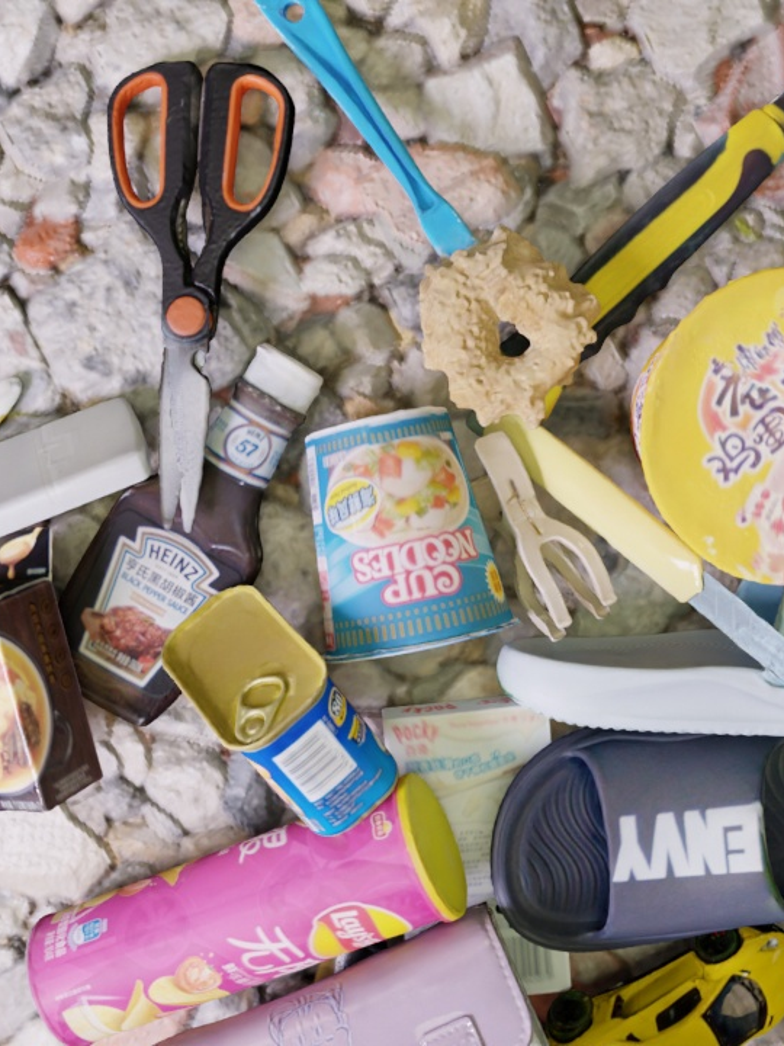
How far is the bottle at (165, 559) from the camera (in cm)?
66.0
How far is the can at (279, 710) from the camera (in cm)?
62.6
